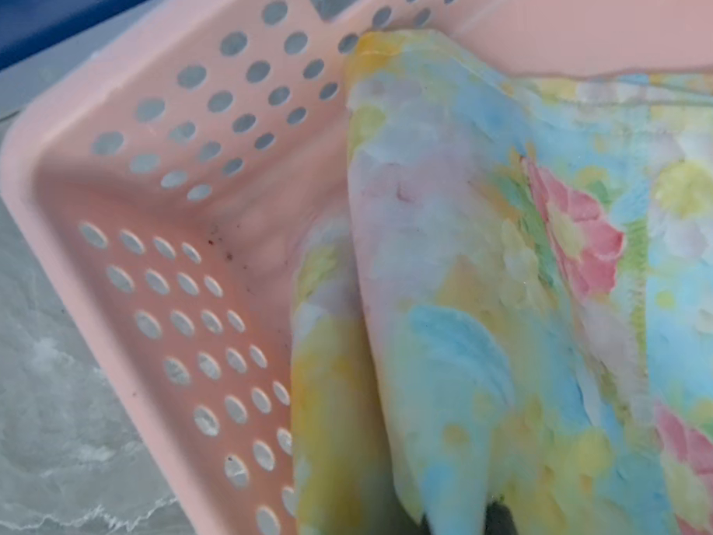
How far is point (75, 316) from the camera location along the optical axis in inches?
5.91

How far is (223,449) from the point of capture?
0.499ft

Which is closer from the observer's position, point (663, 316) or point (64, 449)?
point (663, 316)

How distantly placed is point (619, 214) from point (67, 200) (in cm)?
17.5

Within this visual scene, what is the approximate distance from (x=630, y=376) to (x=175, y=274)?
0.16 metres

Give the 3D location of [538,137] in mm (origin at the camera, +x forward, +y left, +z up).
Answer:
(189, -70, 47)

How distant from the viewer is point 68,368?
0.24 meters

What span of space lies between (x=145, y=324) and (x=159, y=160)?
5.3 cm

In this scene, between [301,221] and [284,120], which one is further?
[301,221]

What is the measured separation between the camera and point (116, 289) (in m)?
0.16

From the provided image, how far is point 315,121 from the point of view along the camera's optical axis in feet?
0.70

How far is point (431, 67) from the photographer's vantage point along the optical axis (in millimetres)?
176

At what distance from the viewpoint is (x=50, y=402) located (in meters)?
0.25

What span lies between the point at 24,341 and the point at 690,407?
263mm

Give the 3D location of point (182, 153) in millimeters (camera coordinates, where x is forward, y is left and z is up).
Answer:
(187, 54, 36)

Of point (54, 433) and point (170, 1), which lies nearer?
point (170, 1)

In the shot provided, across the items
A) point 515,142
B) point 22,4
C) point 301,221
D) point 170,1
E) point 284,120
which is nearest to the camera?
point 170,1

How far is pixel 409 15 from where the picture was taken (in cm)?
19.1

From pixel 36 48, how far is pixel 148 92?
6.79 inches

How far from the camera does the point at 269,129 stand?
7.95 inches

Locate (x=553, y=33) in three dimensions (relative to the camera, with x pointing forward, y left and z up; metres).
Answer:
(0.204, -0.083, 0.092)

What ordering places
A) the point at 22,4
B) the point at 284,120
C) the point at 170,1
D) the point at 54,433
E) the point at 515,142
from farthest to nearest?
1. the point at 22,4
2. the point at 54,433
3. the point at 284,120
4. the point at 515,142
5. the point at 170,1
